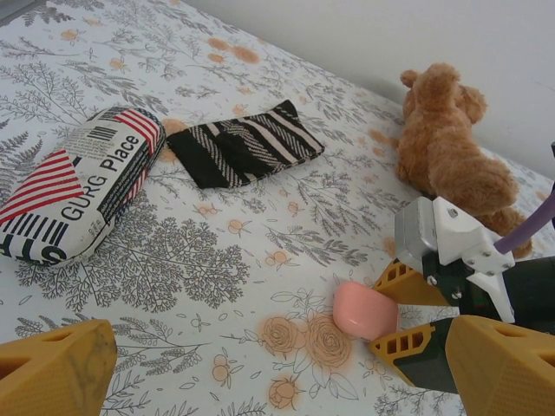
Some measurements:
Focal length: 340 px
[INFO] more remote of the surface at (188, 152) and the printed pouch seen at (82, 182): surface at (188, 152)
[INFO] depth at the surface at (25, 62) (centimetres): 32
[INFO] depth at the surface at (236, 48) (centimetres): 49
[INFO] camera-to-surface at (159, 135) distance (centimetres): 30
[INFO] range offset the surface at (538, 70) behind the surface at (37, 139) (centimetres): 30
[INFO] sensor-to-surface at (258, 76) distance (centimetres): 47
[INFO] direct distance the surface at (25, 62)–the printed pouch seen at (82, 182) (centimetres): 18
